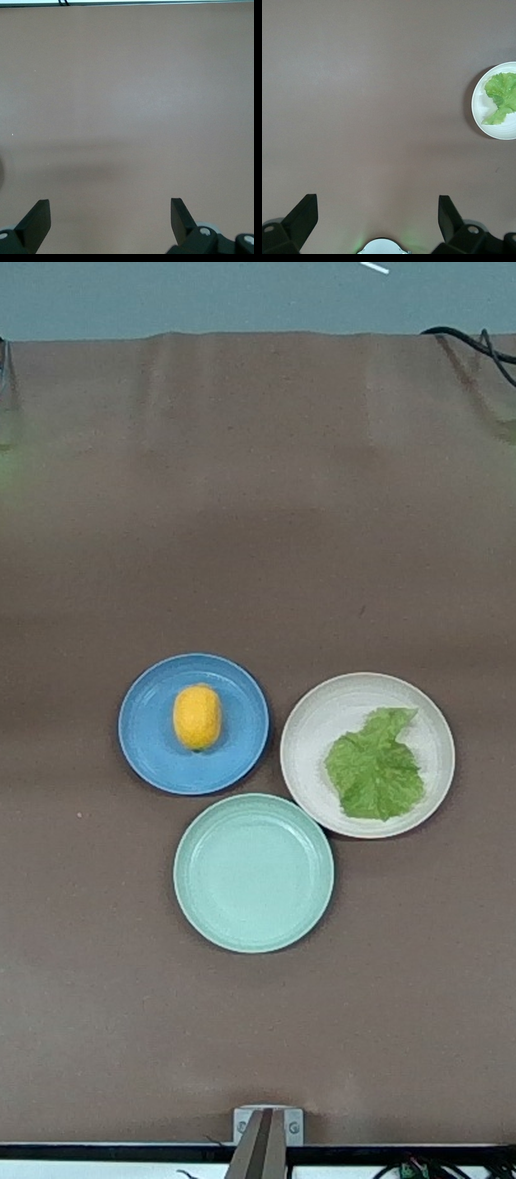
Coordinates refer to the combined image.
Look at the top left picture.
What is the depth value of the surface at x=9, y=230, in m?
About 0.106 meters.

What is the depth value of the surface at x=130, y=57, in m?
About 0.624 meters.

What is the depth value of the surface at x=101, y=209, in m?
About 0.650 meters.

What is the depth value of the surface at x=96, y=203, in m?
About 0.648 meters.

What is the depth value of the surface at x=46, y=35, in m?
About 0.618 meters.

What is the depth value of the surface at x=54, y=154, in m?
About 0.639 meters.

